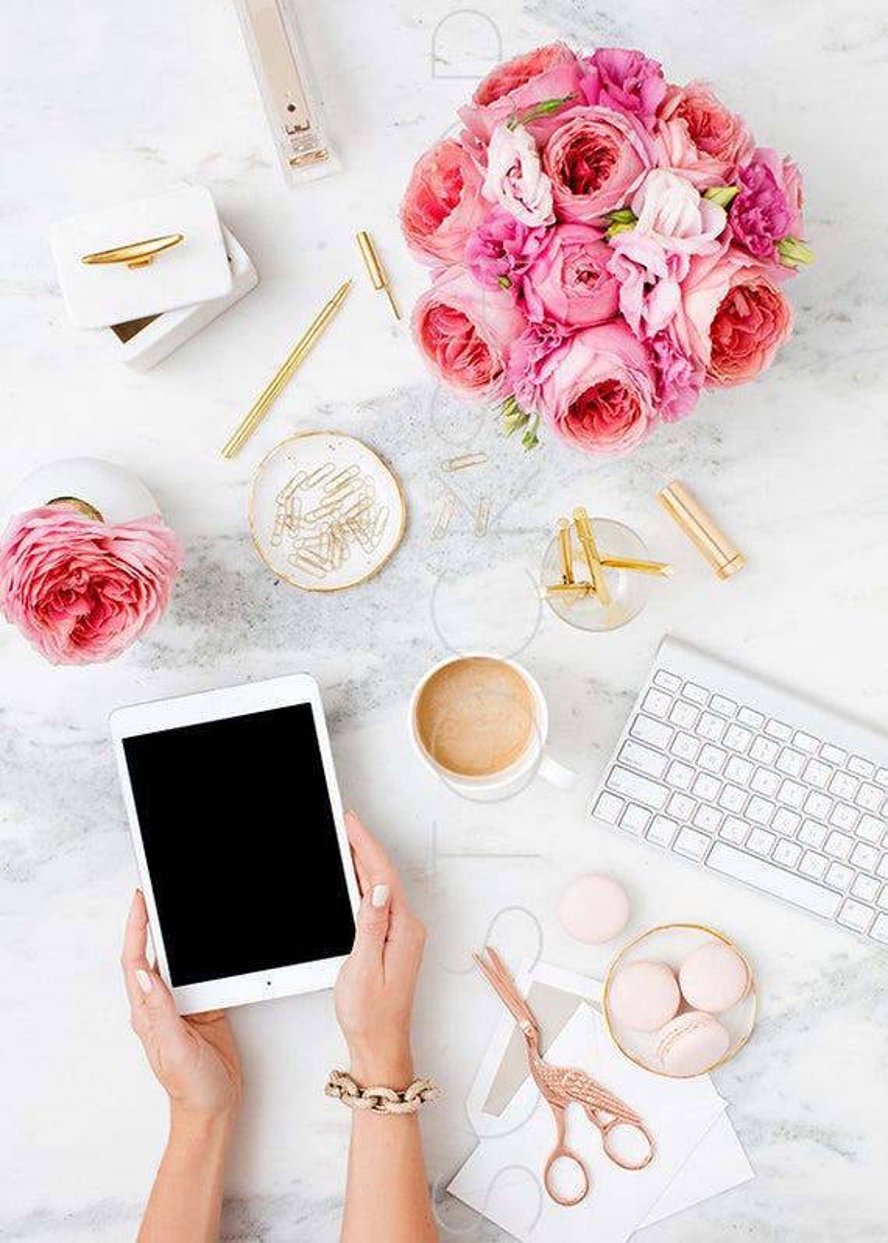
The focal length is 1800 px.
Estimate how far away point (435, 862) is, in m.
1.177
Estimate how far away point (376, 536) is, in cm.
116.6
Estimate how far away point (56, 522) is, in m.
1.036
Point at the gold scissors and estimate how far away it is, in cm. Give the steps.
Position in the image: (566, 1089)
Edges: (488, 946), (622, 1167)
Span in pixels = sqrt((622 - 488)^2 + (1167 - 946)^2) = 258 px
Actual span ≈ 16.8 cm
Depth = focal length * actual span / span in pixels = 1800 * 16.8 / 258 = 117.2 cm
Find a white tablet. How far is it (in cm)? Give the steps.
Position in the image: (237, 841)
Edges: (215, 692), (265, 997)
Span in pixels = sqrt((265 - 215)^2 + (997 - 692)^2) = 309 px
Actual span ≈ 19.8 cm
Depth = focal length * actual span / span in pixels = 1800 * 19.8 / 309 = 115.3 cm
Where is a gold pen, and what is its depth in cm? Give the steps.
Position in the image: (284, 373)
Edges: (225, 457), (349, 281)
Span in pixels = sqrt((349 - 225)^2 + (457 - 281)^2) = 215 px
Actual span ≈ 13.9 cm
Depth = focal length * actual span / span in pixels = 1800 * 13.9 / 215 = 116.4 cm
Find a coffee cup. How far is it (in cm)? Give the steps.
Position in the image: (483, 726)
Edges: (427, 673), (566, 788)
Span in pixels = sqrt((566 - 427)^2 + (788 - 673)^2) = 180 px
Actual span ≈ 11.5 cm
Depth = focal length * actual span / span in pixels = 1800 * 11.5 / 180 = 115.0 cm
